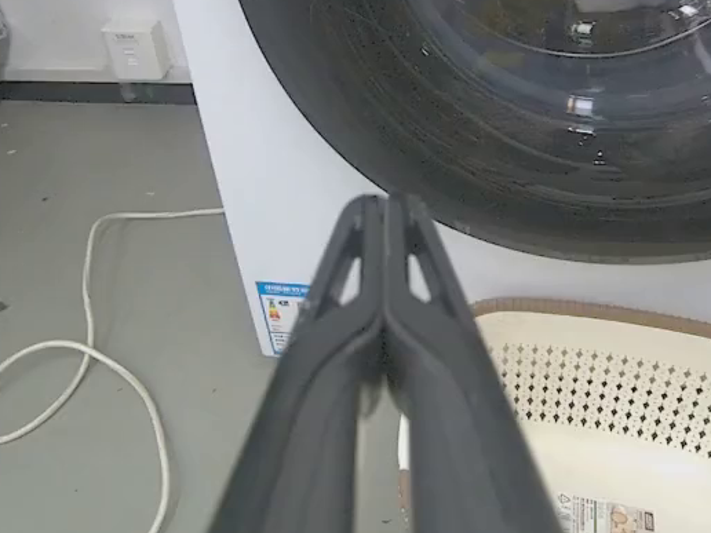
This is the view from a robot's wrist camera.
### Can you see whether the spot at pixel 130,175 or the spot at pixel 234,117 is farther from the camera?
spot at pixel 130,175

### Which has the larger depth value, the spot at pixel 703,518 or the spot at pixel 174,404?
spot at pixel 174,404

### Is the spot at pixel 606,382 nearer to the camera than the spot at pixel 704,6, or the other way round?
spot at pixel 704,6

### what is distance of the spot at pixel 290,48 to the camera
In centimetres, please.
43.0

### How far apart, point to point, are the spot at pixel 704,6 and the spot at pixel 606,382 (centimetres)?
34.0

